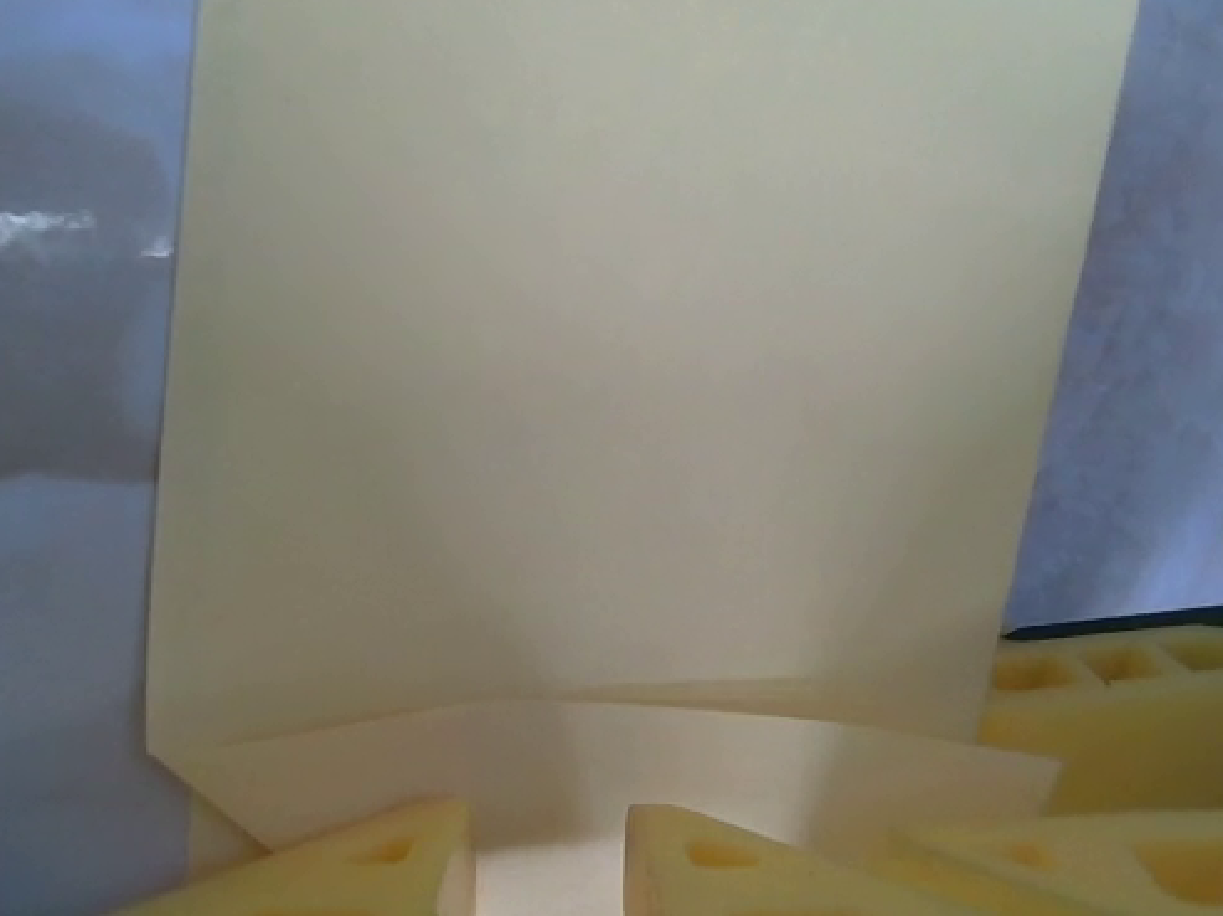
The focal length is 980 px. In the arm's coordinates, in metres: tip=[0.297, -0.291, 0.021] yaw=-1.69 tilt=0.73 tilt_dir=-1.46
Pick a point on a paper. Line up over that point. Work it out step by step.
Paper: pixel (636, 224)
Spot straight below the gripper: (504, 812)
Offset right in the picture ≈ 0.017 m
Offset up in the picture ≈ 0.057 m
Picture right, in the arm's axes = (cos(yaw), sin(yaw)) = (cos(-1.69), sin(-1.69)) = (-0.119, -0.993)
Picture up, in the arm's axes = (-sin(yaw), cos(yaw)) = (0.993, -0.119)
Move = offset right × picture right + offset up × picture up = 0.017 × (-0.119, -0.993) + 0.057 × (0.993, -0.119) = (0.055, -0.024) m
Goal = tip + move = (0.297, -0.291) + (0.055, -0.024) = (0.352, -0.315) m
Distance to move = √(0.055² + (-0.024)²) = 0.060 m
Lined up already (within 0.02 m)? 0.060 ≥ 0.02, so no
